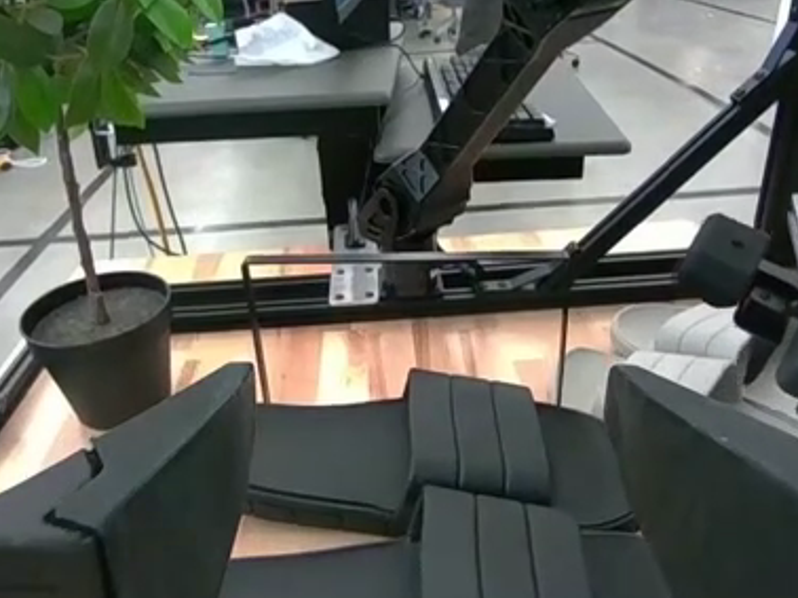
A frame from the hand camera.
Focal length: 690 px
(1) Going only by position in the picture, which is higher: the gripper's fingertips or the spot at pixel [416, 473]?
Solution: The gripper's fingertips.
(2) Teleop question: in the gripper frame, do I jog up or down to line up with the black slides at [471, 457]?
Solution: Down.
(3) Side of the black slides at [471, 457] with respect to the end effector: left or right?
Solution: Right.
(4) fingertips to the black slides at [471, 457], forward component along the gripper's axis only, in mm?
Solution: ~216mm.
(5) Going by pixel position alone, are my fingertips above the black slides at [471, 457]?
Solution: Yes.
